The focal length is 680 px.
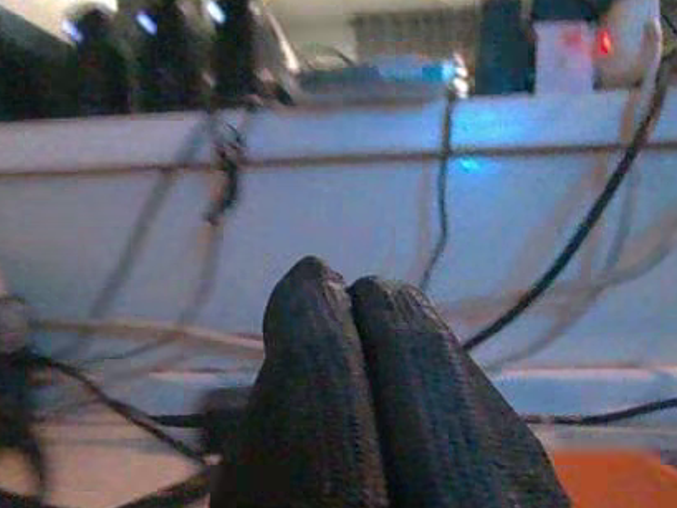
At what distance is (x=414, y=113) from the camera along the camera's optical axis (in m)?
0.466

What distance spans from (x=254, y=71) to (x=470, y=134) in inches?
7.15

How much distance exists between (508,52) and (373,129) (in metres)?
0.146

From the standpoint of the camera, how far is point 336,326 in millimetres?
77

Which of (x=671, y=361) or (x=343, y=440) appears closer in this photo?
(x=343, y=440)

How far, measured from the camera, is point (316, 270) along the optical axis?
0.092 metres

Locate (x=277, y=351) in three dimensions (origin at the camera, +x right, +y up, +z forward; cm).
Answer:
(-0.7, -1.1, 7.5)

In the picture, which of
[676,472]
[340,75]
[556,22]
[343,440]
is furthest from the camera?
[556,22]

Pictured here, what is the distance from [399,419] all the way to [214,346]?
1.471 ft

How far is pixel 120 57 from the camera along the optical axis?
1.854 feet

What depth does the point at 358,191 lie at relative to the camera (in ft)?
1.587

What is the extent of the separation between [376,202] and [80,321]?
0.814 ft

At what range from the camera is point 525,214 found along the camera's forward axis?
475 millimetres

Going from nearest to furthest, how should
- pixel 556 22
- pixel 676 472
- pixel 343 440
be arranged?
pixel 343 440 < pixel 676 472 < pixel 556 22

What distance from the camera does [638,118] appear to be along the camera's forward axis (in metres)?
0.450

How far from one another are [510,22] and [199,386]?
0.374 metres

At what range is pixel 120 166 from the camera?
490 millimetres

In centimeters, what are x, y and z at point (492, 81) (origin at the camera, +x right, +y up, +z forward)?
(12.1, 13.6, 53.5)

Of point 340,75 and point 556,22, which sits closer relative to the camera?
point 340,75

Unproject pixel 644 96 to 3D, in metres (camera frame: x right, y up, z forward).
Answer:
(0.202, 0.104, 0.452)

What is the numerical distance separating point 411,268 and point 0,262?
1.067ft

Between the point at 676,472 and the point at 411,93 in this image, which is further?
the point at 411,93

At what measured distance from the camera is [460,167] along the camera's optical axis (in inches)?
18.75
